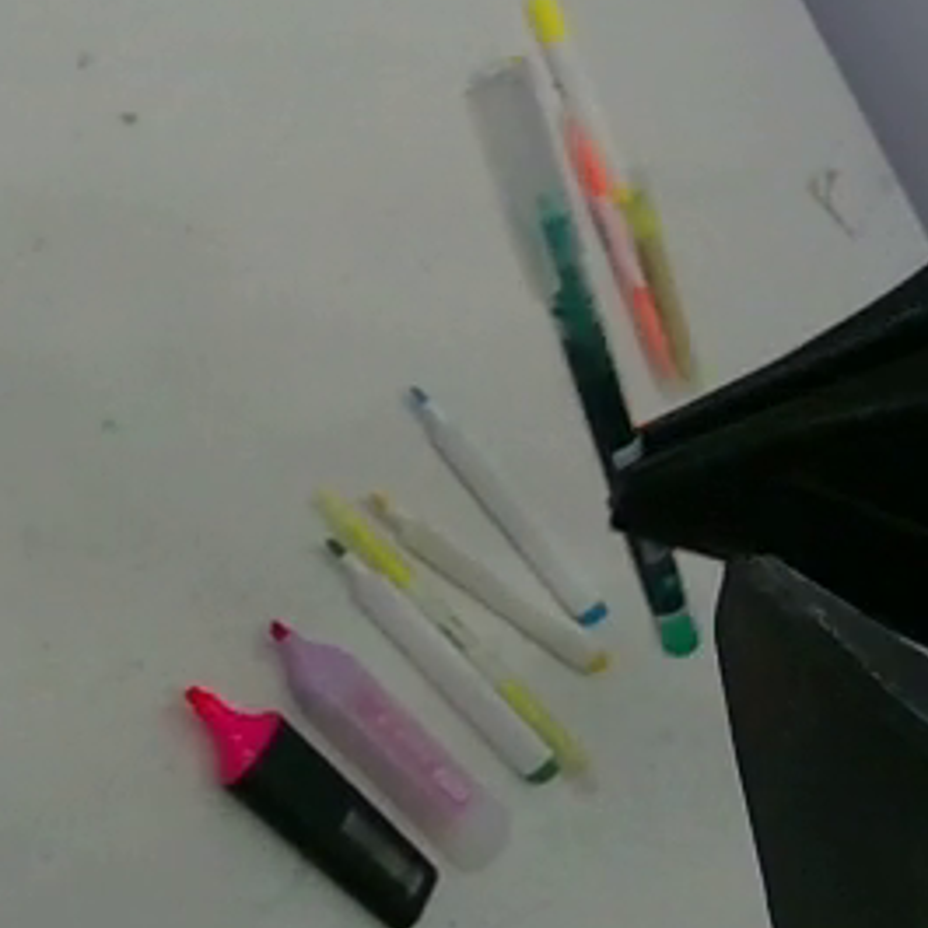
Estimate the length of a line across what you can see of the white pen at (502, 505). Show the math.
Real size ≈ 11.3 cm
Endpoints: (408, 389), (595, 621)
Size in the image = √((595 - 408)² + (621 - 389)²) = 298 px
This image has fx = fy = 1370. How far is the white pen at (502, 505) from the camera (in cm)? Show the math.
Depth = focal length · real size / size in the image = 1370 · 11.3 / 298 = 51.9 cm
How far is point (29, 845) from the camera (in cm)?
36.3
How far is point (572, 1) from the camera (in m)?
0.715
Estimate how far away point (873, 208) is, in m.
0.811
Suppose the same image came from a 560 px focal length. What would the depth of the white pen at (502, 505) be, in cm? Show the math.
Depth = focal length · real size / size in the image = 560 · 11.3 / 298 = 21.2 cm
